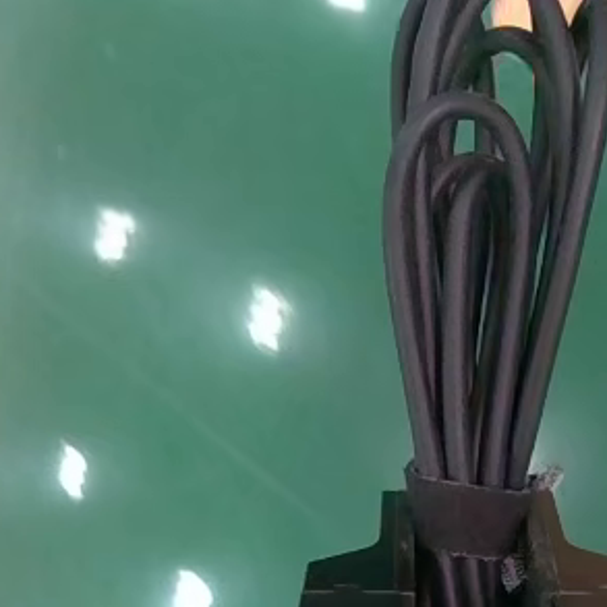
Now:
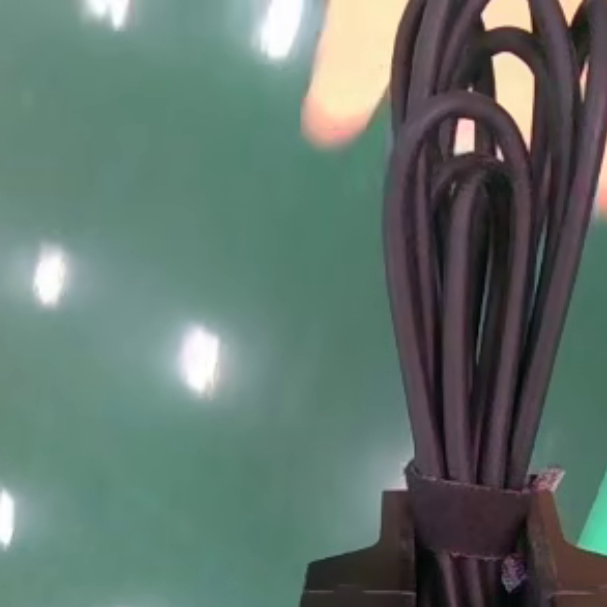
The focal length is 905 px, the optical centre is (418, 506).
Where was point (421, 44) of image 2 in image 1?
on the gripper
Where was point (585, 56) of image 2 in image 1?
on the gripper
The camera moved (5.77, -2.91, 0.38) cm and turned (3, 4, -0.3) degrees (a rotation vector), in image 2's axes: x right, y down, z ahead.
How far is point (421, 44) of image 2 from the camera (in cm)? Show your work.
Same point in image 1: it moves with the camera, so can't triangulate
Estimated depth ≈ 14.2 cm
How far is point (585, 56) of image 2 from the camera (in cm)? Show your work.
Same point in image 1: it moves with the camera, so can't triangulate
Estimated depth ≈ 14.0 cm
